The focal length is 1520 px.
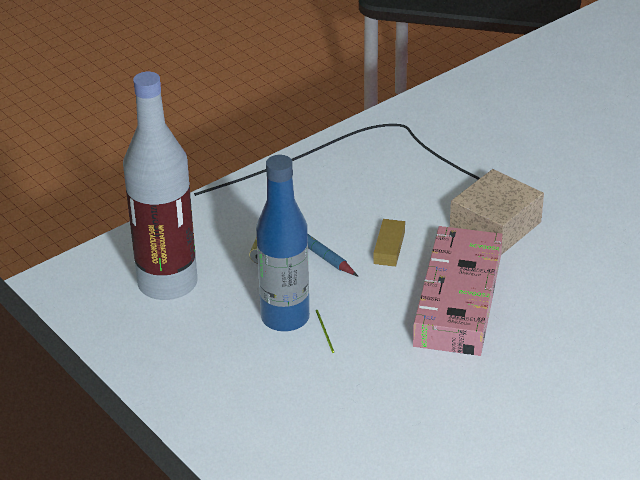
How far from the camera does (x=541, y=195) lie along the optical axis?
195.8cm

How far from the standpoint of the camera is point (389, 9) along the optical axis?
3028mm

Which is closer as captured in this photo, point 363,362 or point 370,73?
point 363,362

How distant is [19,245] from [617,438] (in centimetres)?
179.7

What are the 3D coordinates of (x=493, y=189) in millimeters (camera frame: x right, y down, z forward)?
(225, -65, 1967)

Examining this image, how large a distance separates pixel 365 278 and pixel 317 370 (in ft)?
0.576

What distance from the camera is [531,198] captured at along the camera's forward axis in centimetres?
195.1

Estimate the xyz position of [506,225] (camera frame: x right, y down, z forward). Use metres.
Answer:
(0.235, -0.018, 1.916)

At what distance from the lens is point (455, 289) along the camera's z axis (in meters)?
1.832

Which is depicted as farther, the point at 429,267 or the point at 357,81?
the point at 357,81

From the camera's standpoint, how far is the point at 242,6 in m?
3.943

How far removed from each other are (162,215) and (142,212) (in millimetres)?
24

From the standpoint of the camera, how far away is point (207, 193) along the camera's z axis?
2052 millimetres

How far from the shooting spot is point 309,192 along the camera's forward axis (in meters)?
2.050

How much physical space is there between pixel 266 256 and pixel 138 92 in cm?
24.0

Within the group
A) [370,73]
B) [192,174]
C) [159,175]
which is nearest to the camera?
[159,175]

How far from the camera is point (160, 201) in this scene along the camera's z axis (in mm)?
1787

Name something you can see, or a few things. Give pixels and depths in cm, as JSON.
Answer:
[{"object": "bottle", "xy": [159, 200], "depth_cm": 178.6}, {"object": "box", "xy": [458, 291], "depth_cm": 182.9}]
